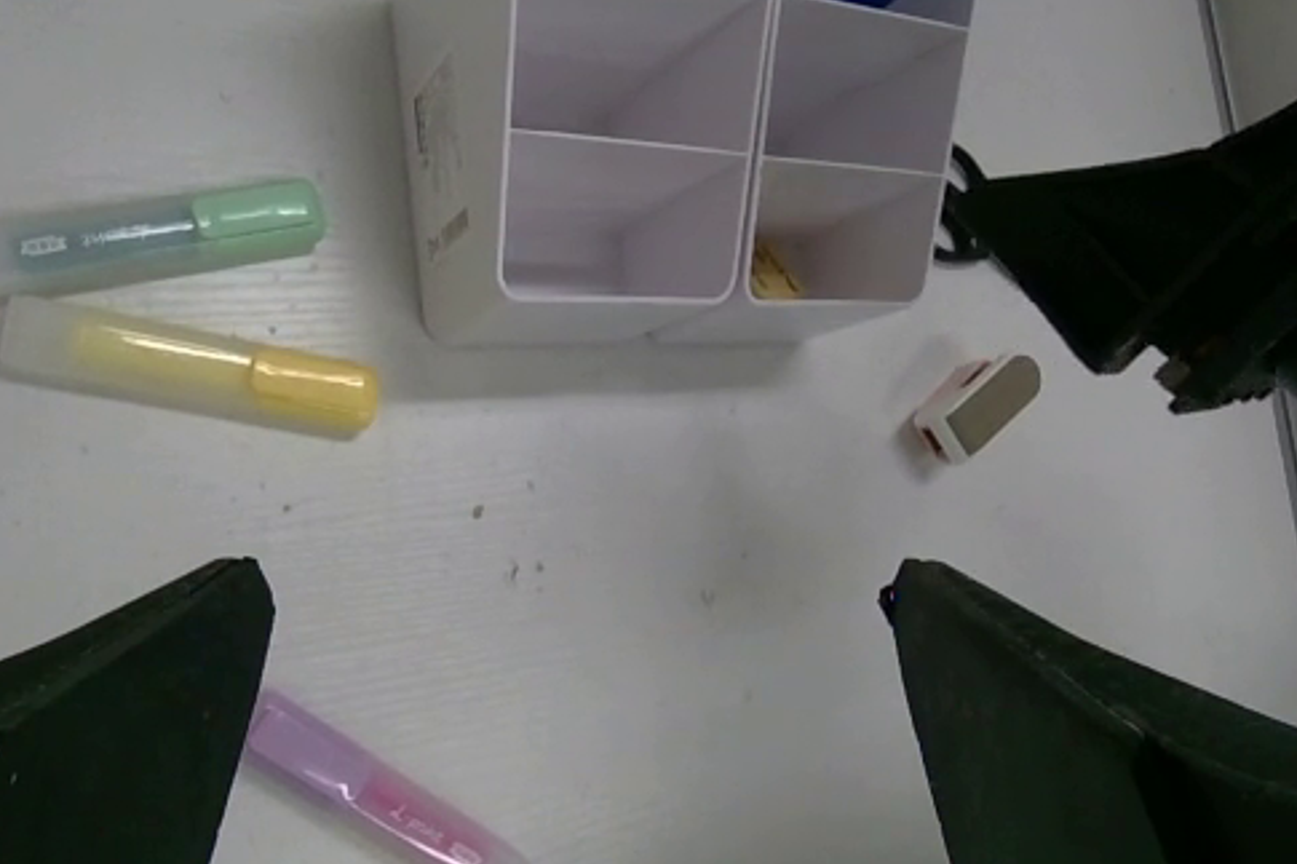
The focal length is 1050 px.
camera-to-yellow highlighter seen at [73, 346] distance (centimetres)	32.5
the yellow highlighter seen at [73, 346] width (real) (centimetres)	2.5
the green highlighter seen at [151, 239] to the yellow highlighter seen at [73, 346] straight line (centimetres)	4.2
